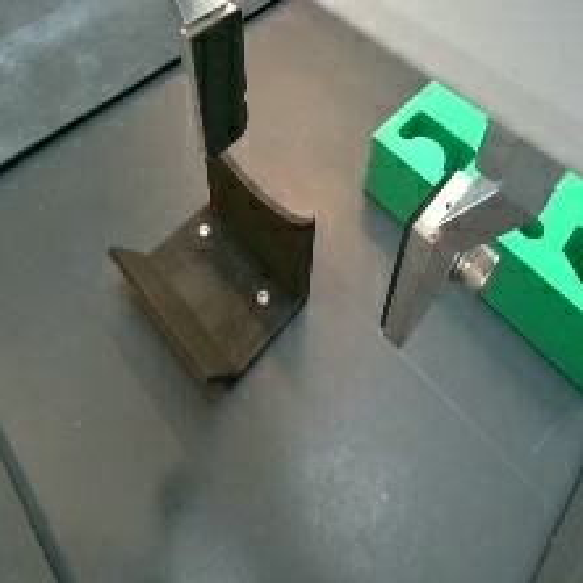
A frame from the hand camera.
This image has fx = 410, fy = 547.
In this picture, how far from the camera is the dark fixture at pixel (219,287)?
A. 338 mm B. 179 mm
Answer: A.
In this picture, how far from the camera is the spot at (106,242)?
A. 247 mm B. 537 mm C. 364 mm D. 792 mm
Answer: C.
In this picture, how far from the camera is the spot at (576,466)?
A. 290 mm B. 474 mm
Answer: A.
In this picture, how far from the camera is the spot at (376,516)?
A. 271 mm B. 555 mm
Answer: A.
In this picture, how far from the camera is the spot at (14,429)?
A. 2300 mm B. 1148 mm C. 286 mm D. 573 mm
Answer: C.
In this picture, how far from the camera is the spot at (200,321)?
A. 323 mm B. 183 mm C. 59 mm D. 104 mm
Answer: A.
